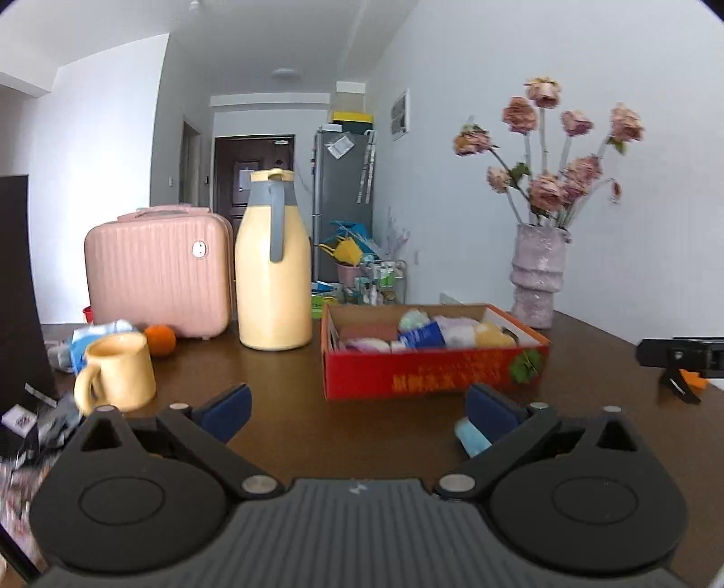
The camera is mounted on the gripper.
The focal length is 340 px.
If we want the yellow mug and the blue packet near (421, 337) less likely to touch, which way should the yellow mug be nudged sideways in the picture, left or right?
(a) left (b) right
a

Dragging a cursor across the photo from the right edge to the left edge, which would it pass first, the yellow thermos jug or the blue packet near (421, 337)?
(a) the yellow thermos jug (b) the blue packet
b

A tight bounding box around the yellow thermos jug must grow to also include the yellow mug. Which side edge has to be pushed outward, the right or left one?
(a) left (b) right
a

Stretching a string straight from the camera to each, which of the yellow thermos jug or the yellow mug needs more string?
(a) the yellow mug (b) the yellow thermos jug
b

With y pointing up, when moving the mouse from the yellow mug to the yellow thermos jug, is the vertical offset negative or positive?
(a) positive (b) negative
a

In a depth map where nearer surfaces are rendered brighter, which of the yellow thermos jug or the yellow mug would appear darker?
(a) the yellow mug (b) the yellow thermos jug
b

